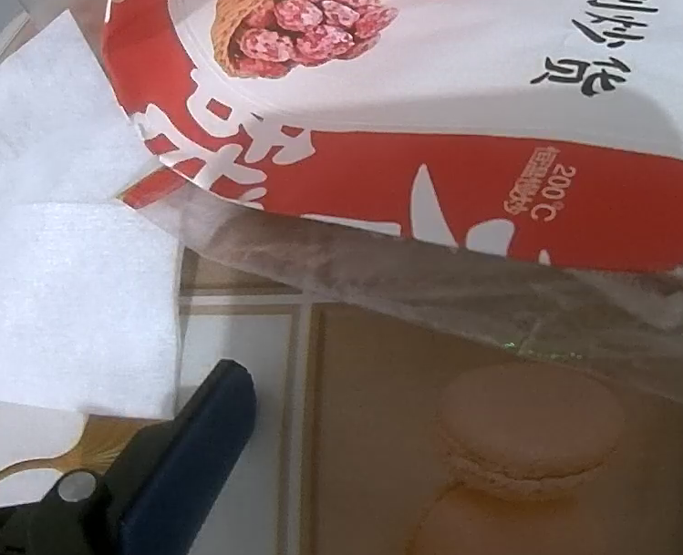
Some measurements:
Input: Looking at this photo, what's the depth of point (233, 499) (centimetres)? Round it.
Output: 11 cm
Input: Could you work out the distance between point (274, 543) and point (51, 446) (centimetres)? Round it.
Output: 7 cm
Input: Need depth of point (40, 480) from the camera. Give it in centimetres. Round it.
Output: 13 cm
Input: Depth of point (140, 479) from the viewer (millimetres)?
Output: 79 mm
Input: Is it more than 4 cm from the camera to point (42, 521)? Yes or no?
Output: yes
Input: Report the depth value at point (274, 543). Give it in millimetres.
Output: 106 mm
